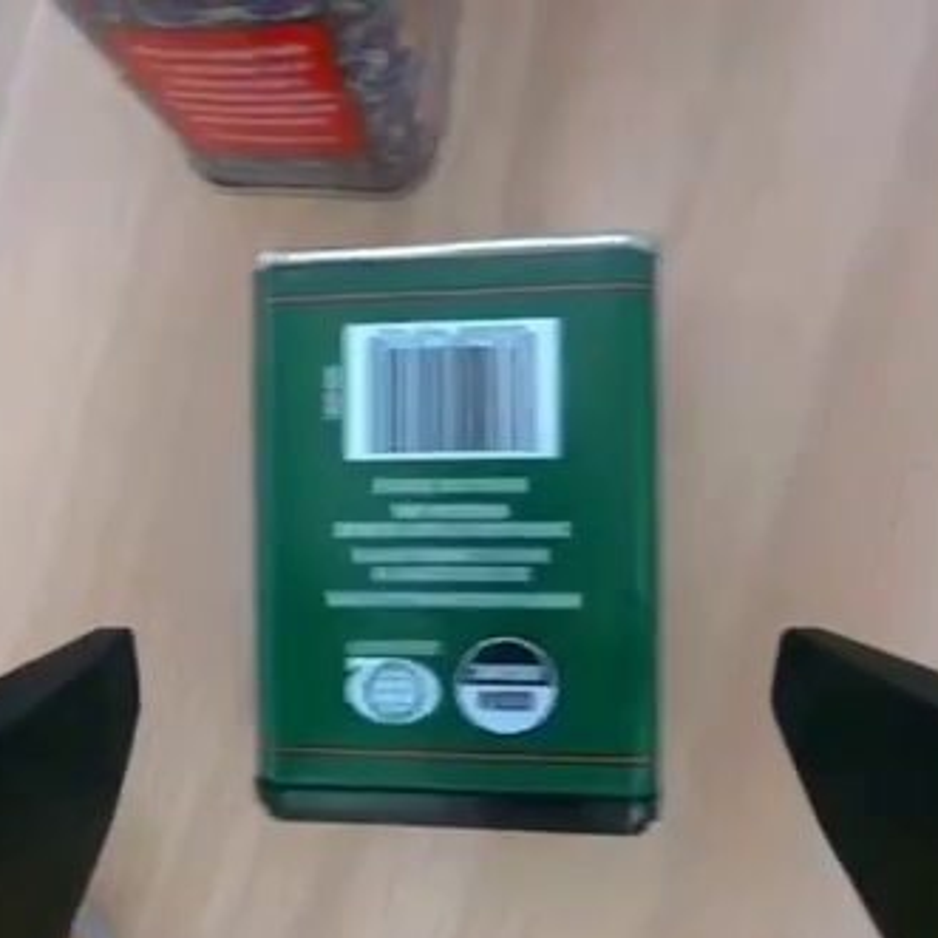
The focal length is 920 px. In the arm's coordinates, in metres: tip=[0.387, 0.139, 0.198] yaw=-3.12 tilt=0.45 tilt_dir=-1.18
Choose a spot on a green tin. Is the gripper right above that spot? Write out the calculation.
Green tin: pixel (460, 525)
Where the gripper would land: (445, 667)
Gap right in the picture ~ 0.002 m
Gap up in the picture ~ 0.019 m
Picture right, in the arm's axes = (cos(yaw), sin(yaw)) = (cos(-3.12), sin(-3.12)) = (-1.000, -0.022)
Picture up, in the arm's axes = (-sin(yaw), cos(yaw)) = (0.022, -1.000)
Move = gap right * picture right + gap up * picture up = 0.002 * (-1.000, -0.022) + 0.019 * (0.022, -1.000) = (-0.002, -0.019) m
New position = tip + move = (0.387, 0.139) + (-0.002, -0.019) = (0.385, 0.120) m
Length of the move = sqrt((-0.002)**2 + (-0.019)**2) = 0.019 m
Lined up (within 0.02 m)? 0.019 < 0.02, so yes
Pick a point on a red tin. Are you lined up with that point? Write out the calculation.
Red tin: pixel (273, 83)
Where the gripper would land: (445, 667)
Gap right in the picture ~ -0.019 m
Gap up in the picture ~ 0.075 m
Picture right, in the arm's axes = (cos(yaw), sin(yaw)) = (cos(-3.12), sin(-3.12)) = (-1.000, -0.022)
Picture up, in the arm's axes = (-sin(yaw), cos(yaw)) = (0.022, -1.000)
Move = gap right * picture right + gap up * picture up = -0.019 * (-1.000, -0.022) + 0.075 * (0.022, -1.000) = (0.021, -0.075) m
New position = tip + move = (0.387, 0.139) + (0.021, -0.075) = (0.408, 0.064) m
Length of the move = sqrt(0.021**2 + (-0.075)**2) = 0.078 m
Lined up (within 0.02 m)? 0.078 >= 0.02, so no
